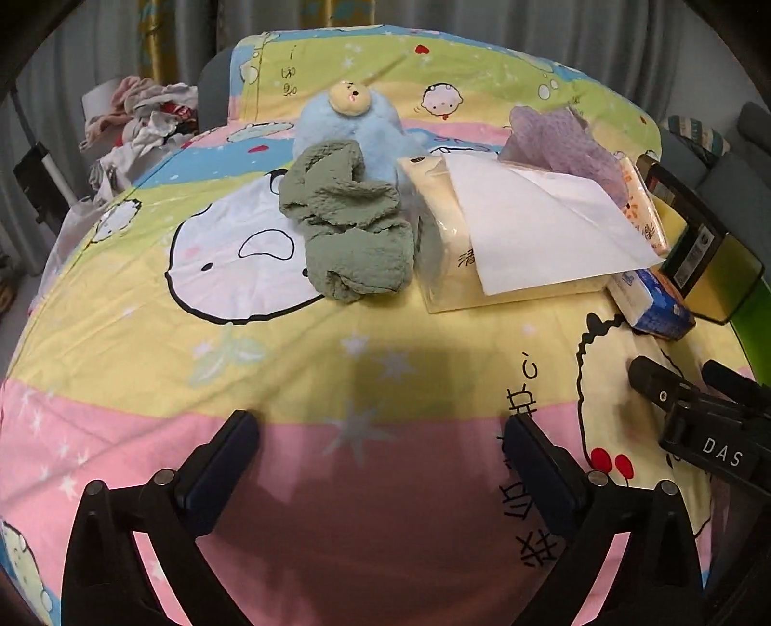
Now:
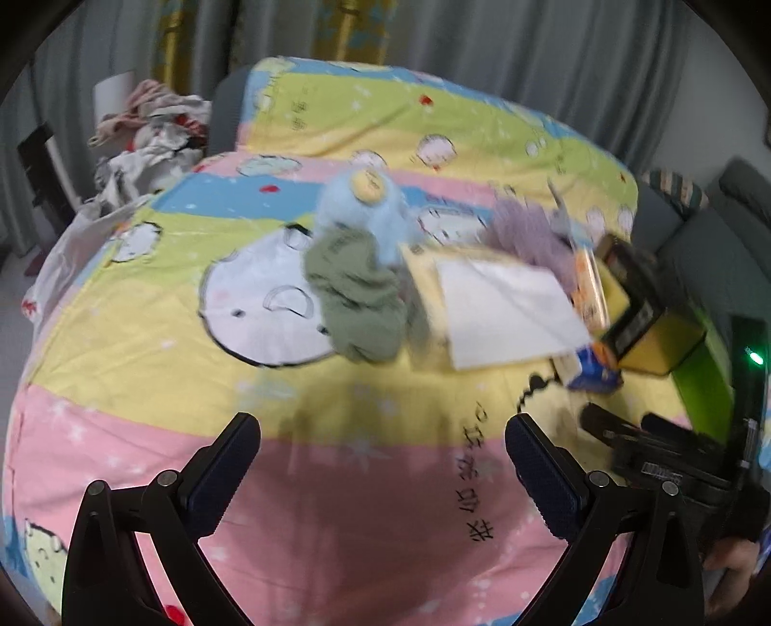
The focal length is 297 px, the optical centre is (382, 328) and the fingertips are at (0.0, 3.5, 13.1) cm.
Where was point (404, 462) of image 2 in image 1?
[420, 446]
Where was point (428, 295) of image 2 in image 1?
[437, 198]
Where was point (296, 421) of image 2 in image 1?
[262, 392]
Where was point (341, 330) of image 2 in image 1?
[321, 260]
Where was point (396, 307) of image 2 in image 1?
[397, 227]
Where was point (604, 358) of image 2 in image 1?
[671, 291]
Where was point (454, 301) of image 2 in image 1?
[473, 200]
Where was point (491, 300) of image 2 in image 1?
[526, 198]
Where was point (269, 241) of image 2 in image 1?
[250, 189]
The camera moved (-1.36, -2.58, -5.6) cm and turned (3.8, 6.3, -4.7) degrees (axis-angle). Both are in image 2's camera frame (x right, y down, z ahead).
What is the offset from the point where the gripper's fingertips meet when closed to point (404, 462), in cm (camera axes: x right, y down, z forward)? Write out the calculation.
In image 1: (420, 446)
Lens distortion: small
Without the rotation = (420, 446) rotated by (-3.8, -6.3, 4.7) degrees = (377, 470)
Parallax in x = 377 - 404 = -27 px
Pixels from centre = 377 - 382 = -5 px
Depth = (focal length * move right - pixels from centre * move ahead) / parallax = (297 * (-1.36) - (-5) * (-5.6)) / (-27) = (-403.92 - 28) / (-27) = -431.92 / (-27) = 16.0 cm
Right of the camera: about 1.3 cm
Down from the camera: about 7.8 cm
From the fingertips = (right, down, depth) - fingertips = (1.3, 7.8, 16.0) - (0.0, 3.5, 13.1) = (1.3, 4.3, 2.9) cm
If I closed now, would that point be between the fingertips? no
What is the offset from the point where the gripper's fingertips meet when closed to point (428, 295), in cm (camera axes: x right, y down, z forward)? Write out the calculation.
In image 1: (437, 198)
Lens distortion: too large to triangulate
Estimated depth: about 17.6 cm
Right of the camera = (x - centre x) * depth / focal length = (428 - 382) * 17.6 / 297 = 2.7 cm
Down from the camera = (y - centre y) * depth / focal length = (295 - 328) * 17.6 / 297 = -2.0 cm
From the fingertips = (right, down, depth) - fingertips = (2.7, -2.0, 17.6) - (0.0, 3.5, 13.1) = (2.7, -5.5, 4.5) cm
If I closed now, would that point be between the fingertips? no
